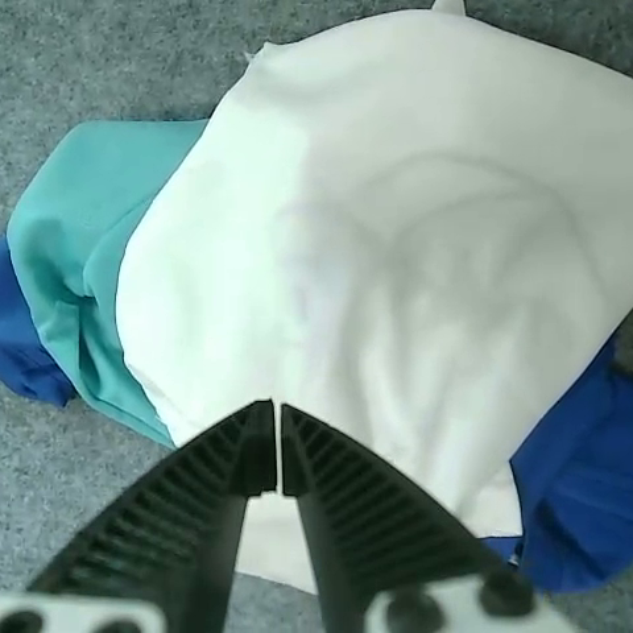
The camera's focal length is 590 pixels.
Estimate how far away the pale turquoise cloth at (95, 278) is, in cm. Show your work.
Physical size ~ 11.5 cm
Opposite edges: (83, 397), (111, 122)
Size in pixels = sqrt((111 - 83)**2 + (397 - 122)**2) = 276 px
Distance = focal length * physical size / size in pixels = 590 * 11.5 / 276 = 24.6 cm
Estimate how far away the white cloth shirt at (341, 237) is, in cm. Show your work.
Physical size ~ 16.7 cm
Opposite edges: (172, 178), (611, 332)
Size in pixels = sqrt((611 - 172)**2 + (332 - 178)**2) = 465 px
Distance = focal length * physical size / size in pixels = 590 * 16.7 / 465 = 21.2 cm
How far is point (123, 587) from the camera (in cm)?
8.0
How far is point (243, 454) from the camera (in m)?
0.115
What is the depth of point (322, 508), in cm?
9.8
